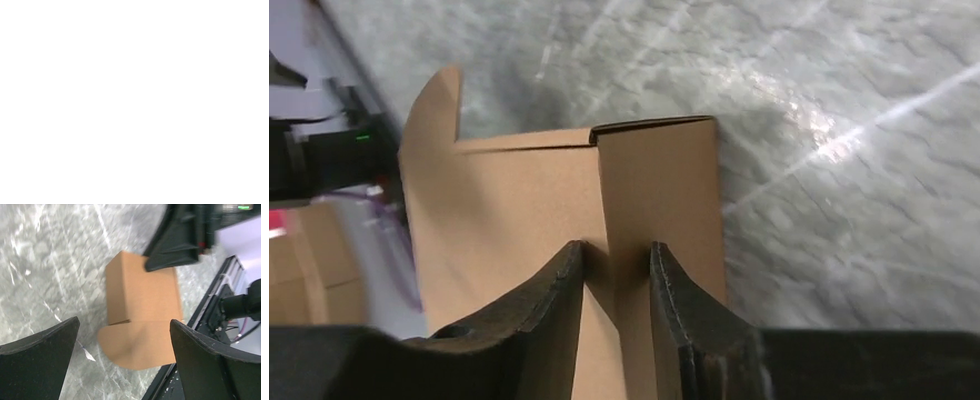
Question: Is the spot at (43,380) more in the foreground than the box at (139,294)?
Answer: yep

Question: Work out how far the spot at (141,245) is from the camera's viewpoint. I need it in metres. Number only.
Answer: 0.34

Question: Judging by depth only, is the spot at (199,356) nearer to the viewer than the spot at (59,346)?
Answer: yep

Question: The spot at (120,382) nearer to the lens than the spot at (204,361)?
Answer: nope

